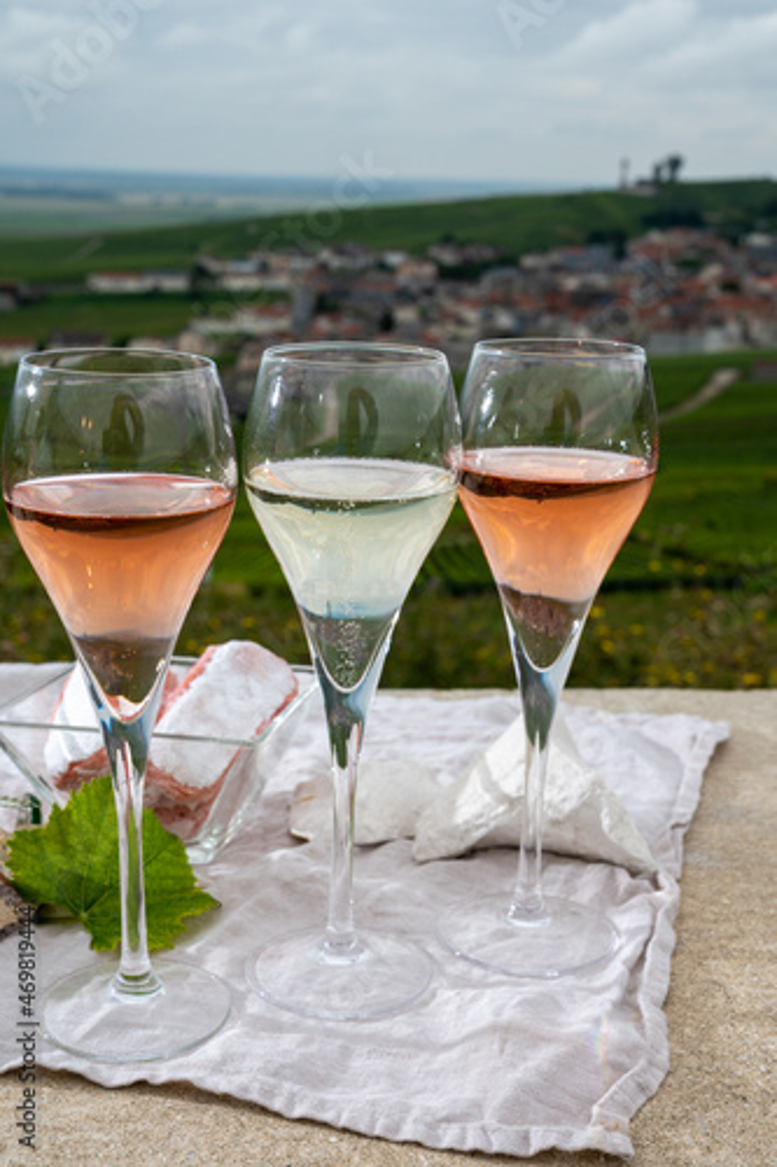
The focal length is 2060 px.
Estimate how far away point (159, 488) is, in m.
0.641
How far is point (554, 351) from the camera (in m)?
0.734
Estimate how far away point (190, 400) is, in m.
0.645
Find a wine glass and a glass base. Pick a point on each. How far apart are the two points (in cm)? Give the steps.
Wine glass: at (348, 596), depth: about 68.9 cm
Glass base: at (136, 1014), depth: about 68.6 cm
Gap across the image: about 15.6 cm
Depth gap = 68.9 - 68.6 = 0.3 cm
Total distance = sqrt(gap across the image^2 + depth gap^2) = sqrt(15.6^2 + 0.3^2) = 15.6 cm
